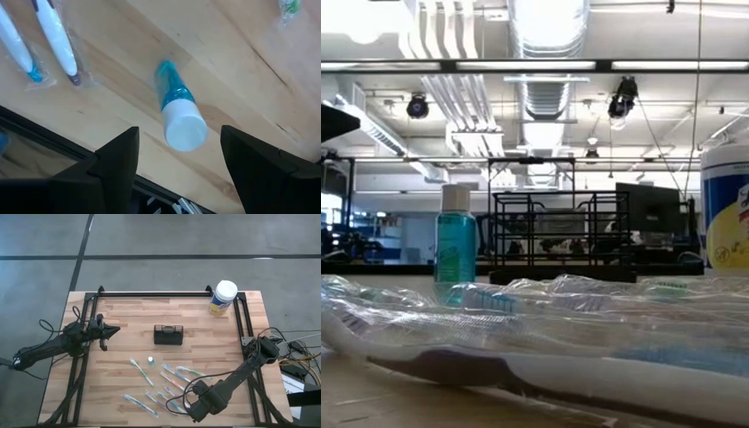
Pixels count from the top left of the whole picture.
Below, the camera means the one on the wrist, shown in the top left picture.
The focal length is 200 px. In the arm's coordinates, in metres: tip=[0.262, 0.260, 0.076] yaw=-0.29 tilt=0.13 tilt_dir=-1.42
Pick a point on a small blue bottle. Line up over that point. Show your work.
Small blue bottle: pixel (175, 110)
Spot straight below the gripper: (184, 135)
Error right in the picture ≈ -0.005 m
Error up in the picture ≈ 0.013 m
Picture right, in the arm's axes = (cos(yaw), sin(yaw)) = (cos(-0.29), sin(-0.29)) = (0.958, -0.286)
Picture up, in the arm's axes = (-sin(yaw), cos(yaw)) = (0.286, 0.958)
Move = error right × picture right + error up × picture up = -0.005 × (0.958, -0.286) + 0.013 × (0.286, 0.958) = (-0.001, 0.014) m
Goal = tip + move = (0.262, 0.260) + (-0.001, 0.014) = (0.261, 0.274) m
Length of the move = √((-0.001)² + 0.014²) = 0.014 m
Lined up before moving (within 0.02 m)? 0.014 < 0.02, so yes
